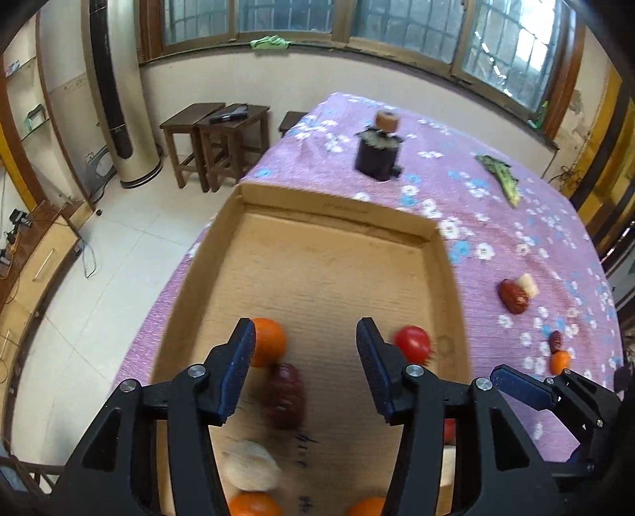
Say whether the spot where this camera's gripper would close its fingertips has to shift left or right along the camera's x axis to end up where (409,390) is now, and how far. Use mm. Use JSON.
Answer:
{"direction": "right", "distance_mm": 36}

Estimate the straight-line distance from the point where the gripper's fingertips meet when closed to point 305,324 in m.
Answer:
0.05

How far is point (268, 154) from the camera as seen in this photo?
329mm

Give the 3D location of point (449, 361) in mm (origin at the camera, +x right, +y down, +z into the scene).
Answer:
(115, 81, 159)

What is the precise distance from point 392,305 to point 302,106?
132.5 cm

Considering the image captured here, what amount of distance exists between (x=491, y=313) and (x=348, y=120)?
0.43 m

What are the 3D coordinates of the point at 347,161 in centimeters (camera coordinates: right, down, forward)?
(6.1, -14.4, 33.3)

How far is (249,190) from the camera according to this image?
21.5cm

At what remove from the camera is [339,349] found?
17.0cm

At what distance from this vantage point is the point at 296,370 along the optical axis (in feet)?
0.47

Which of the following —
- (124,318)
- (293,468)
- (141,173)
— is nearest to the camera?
(293,468)

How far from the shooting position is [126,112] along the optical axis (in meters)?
1.04

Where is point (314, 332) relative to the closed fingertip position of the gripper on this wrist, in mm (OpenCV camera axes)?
(7, 19, 45)

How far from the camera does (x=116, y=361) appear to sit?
75.7 centimetres

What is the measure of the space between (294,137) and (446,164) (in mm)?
286

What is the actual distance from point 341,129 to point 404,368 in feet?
1.40

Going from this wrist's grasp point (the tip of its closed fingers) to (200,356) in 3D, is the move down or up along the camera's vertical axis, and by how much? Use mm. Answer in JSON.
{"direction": "down", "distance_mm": 33}

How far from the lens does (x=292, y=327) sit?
17.6cm

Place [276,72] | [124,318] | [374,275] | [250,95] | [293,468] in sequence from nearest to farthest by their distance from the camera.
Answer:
[293,468] → [374,275] → [124,318] → [276,72] → [250,95]

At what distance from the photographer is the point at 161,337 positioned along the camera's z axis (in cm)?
12.4

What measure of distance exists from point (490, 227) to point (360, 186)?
0.20 metres

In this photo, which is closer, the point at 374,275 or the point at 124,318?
the point at 374,275

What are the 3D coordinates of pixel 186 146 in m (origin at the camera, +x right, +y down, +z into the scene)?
(-0.809, -0.776, 1.392)

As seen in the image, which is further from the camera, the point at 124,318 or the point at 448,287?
the point at 124,318

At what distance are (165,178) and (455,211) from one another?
1780 millimetres

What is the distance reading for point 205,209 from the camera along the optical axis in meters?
1.32

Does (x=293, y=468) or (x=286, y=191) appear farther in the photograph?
(x=286, y=191)
